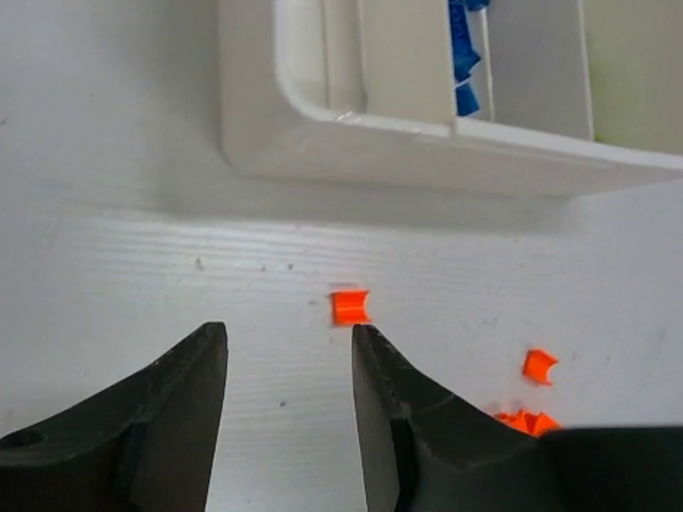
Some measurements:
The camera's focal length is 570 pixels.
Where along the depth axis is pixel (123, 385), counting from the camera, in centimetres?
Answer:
10 centimetres
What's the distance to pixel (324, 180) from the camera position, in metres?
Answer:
0.28 metres
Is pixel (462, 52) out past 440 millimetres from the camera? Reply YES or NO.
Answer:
NO
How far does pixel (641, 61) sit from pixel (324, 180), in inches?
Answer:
8 inches
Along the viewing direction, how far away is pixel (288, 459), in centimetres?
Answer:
25 centimetres
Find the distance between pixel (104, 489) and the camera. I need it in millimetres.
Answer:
62 millimetres
